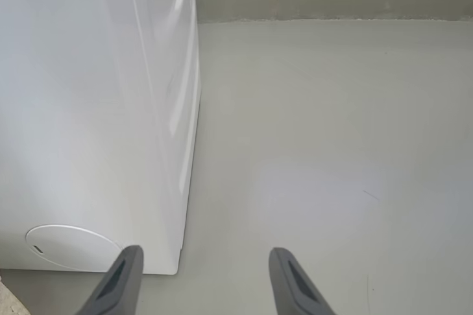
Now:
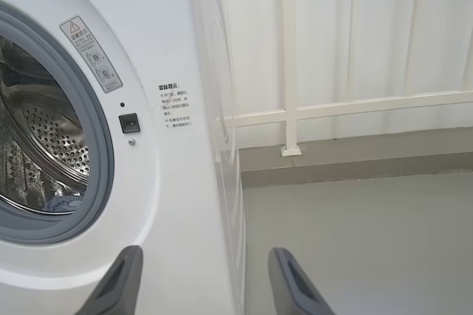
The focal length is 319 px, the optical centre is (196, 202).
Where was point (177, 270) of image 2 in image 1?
[35, 134]
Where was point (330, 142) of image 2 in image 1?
out of view
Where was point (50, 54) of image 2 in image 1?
out of view
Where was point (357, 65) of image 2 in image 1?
out of view
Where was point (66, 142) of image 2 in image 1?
out of view
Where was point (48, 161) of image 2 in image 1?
out of view
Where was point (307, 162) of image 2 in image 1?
out of view
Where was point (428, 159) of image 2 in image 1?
out of view
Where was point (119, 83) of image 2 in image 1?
out of view
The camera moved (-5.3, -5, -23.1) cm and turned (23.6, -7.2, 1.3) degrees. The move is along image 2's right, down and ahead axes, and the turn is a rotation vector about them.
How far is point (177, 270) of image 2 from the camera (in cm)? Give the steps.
Match in image 1: (35, 134)
Lens distortion: small
Corrected for the turn = (35, 134) rotated by (-23.6, 7.2, -1.3) degrees = (83, 271)
Disparity in x = 83 - 177 = -94 px
Pixels from centre = 83 - 196 = -113 px
Depth = (focal length × move right - pixels from centre × move ahead) / disparity = (319 × (-5.3) - (-113) × (-23.1)) / (-94) = (-1690.7 - 2610.3) / (-94) = -4301 / (-94) = 45.8 cm
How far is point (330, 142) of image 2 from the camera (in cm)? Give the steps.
Match in image 1: out of view, so can't triangulate
Estimated depth ≈ 118.9 cm
